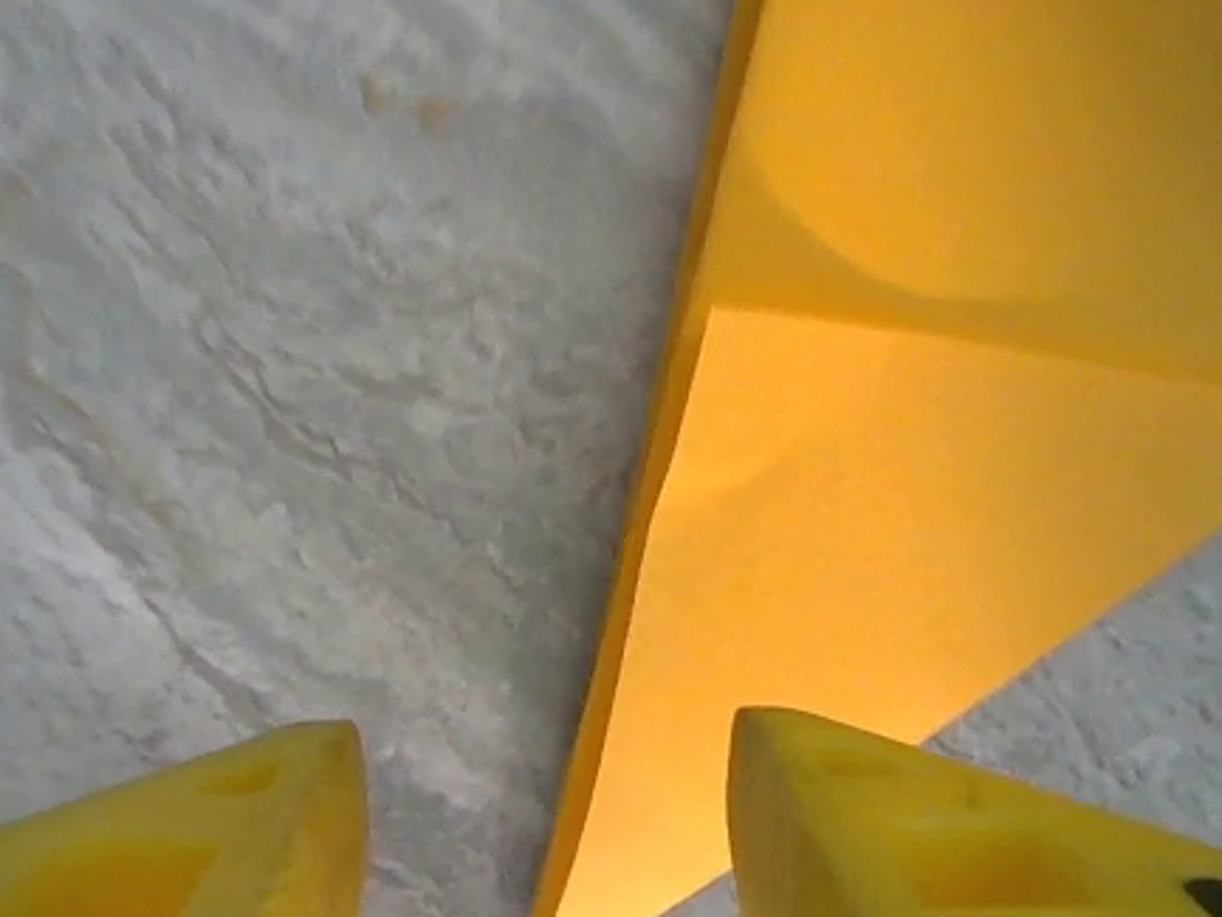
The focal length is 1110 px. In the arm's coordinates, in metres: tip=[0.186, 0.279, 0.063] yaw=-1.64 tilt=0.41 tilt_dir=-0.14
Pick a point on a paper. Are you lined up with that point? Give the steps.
Paper: at (1056, 252)
Going straight down, the gripper lands at: (535, 608)
Error right in the image ≈ 0.066 m
Error up in the image ≈ 0.045 m
Image right, in the arm's axes = (cos(yaw), sin(yaw)) = (cos(-1.64), sin(-1.64)) = (-0.069, -0.998)
Image up, in the arm's axes = (-sin(yaw), cos(yaw)) = (0.998, -0.069)
Move = error right · image right + error up · image up = 0.066 · (-0.069, -0.998) + 0.045 · (0.998, -0.069) = (0.040, -0.069) m
Goal = tip + move = (0.186, 0.279) + (0.040, -0.069) = (0.226, 0.210) m
Distance to move = √(0.040² + (-0.069)²) = 0.080 m
Lined up (within 0.02 m)? 0.080 ≥ 0.02, so no
